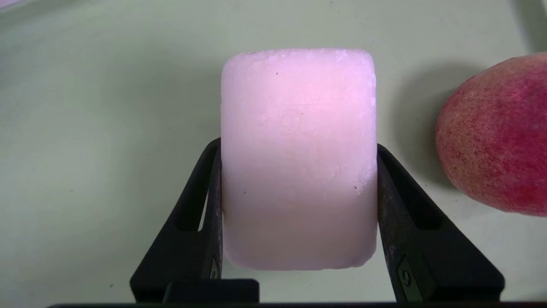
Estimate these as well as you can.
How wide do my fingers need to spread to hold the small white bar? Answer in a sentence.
The small white bar has a width of 6.2 centimetres.
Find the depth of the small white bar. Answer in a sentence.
The depth of the small white bar is 10.6 centimetres.
